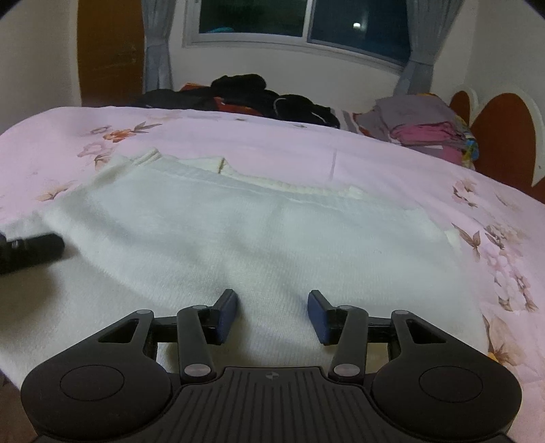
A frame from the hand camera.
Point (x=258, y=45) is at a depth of 1437 mm.
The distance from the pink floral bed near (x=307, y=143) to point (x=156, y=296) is 292 mm.
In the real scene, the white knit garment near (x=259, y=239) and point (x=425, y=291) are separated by 139 mm, point to point.
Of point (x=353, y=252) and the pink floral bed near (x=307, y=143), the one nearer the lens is point (x=353, y=252).
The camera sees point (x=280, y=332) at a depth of 139 mm.
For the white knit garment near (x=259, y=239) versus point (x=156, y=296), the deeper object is the white knit garment near (x=259, y=239).
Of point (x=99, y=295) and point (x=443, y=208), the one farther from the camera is point (x=443, y=208).
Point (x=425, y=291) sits 170 mm from the camera.
